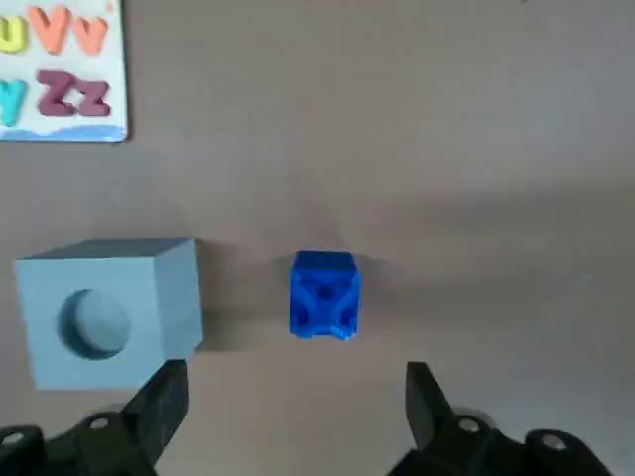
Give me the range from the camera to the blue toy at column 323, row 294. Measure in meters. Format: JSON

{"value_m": 0.245}

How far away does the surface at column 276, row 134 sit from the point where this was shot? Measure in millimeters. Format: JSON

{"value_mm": 304}

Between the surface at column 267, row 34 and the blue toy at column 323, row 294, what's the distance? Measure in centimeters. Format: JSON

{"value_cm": 20.2}

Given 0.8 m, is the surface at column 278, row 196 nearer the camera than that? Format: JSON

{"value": true}

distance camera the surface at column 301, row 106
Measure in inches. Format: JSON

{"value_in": 11.8}

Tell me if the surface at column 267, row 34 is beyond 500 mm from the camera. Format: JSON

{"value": false}

